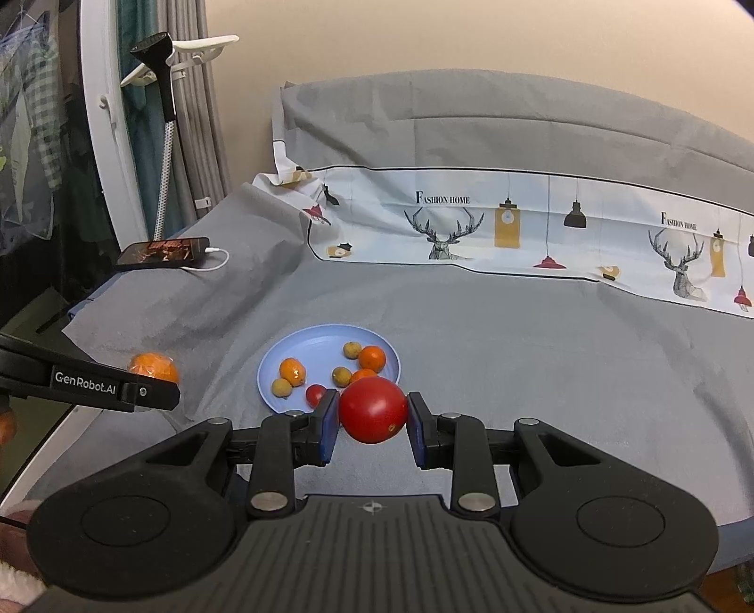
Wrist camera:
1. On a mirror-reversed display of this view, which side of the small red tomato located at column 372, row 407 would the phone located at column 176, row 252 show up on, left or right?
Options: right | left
right
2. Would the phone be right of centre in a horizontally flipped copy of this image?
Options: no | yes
yes
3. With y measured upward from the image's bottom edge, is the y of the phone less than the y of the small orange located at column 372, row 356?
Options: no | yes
no
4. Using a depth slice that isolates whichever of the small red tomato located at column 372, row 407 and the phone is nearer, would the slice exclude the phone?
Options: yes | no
yes
